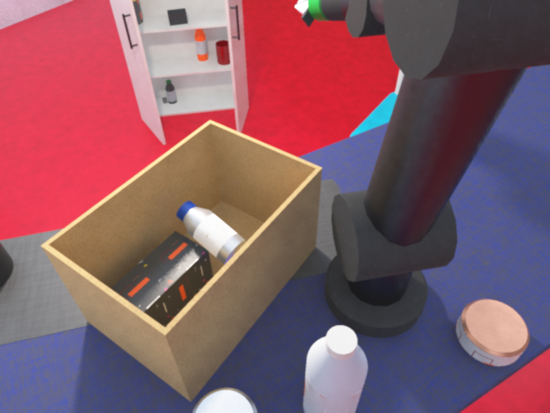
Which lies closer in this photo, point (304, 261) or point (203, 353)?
point (203, 353)

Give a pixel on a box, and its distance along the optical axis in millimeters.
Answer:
(167, 278), 600 millimeters

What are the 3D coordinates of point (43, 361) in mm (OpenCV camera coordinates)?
(-310, 207, 601)

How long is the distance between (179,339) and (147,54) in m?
2.368

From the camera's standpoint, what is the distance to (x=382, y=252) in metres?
0.507

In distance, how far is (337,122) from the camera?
254.9 cm

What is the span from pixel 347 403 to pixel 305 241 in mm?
258

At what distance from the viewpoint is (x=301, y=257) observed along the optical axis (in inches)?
27.13

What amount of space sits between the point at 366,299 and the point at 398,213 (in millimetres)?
190

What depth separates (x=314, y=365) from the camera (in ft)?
1.501

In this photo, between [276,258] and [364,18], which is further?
[364,18]

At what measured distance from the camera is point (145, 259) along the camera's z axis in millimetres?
623

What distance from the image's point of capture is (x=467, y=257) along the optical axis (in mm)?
712

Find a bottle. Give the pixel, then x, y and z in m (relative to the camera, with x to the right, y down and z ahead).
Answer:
[335, 373], at (0.059, 0.165, 0.442)

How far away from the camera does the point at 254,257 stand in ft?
1.772

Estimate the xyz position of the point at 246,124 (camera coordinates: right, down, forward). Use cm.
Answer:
(-16.2, -46.3, 254.3)

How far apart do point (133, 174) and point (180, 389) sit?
1855mm

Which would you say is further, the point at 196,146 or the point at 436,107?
the point at 196,146

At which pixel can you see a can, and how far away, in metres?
(492, 332), 0.582 metres

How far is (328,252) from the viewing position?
28.37 inches
